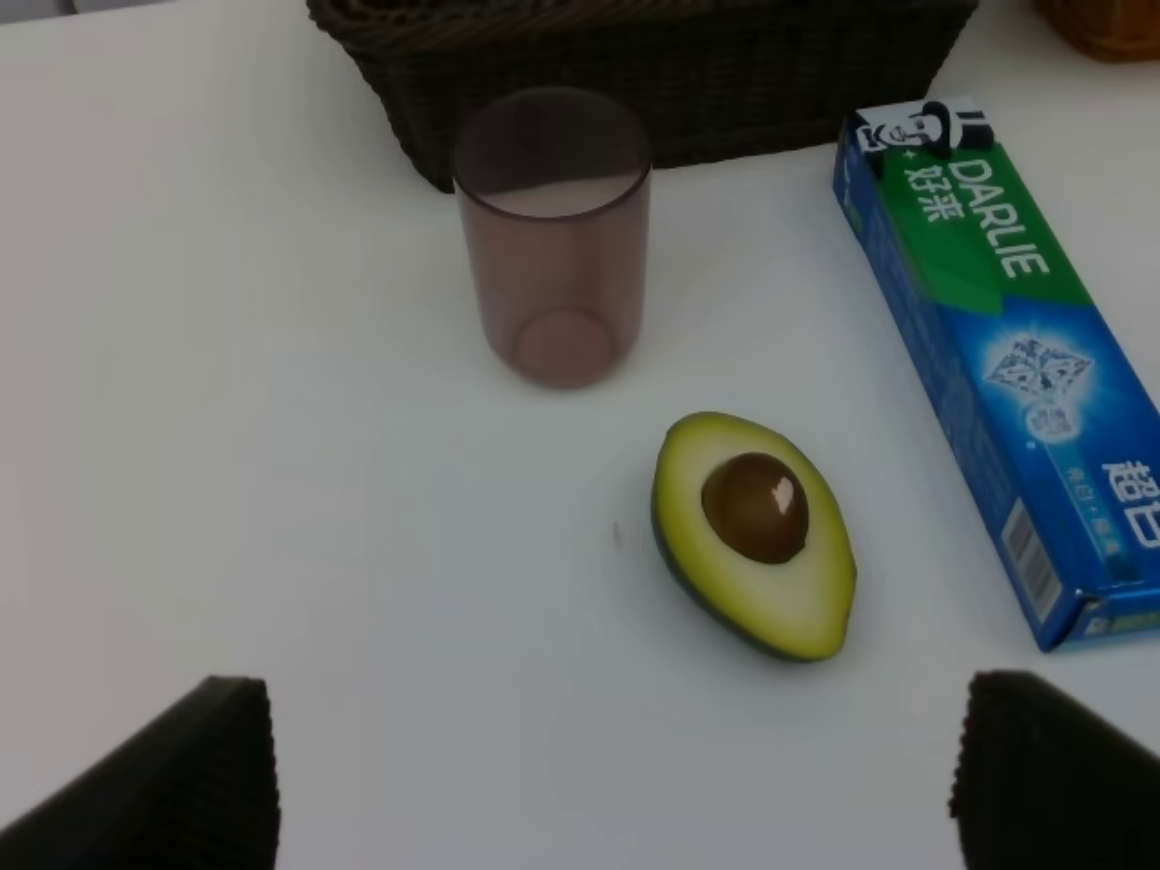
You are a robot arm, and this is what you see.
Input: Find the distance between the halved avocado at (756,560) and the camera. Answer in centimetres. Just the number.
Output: 34.7
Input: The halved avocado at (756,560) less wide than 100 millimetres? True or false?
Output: True.
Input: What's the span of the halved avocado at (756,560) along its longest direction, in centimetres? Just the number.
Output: 8.7
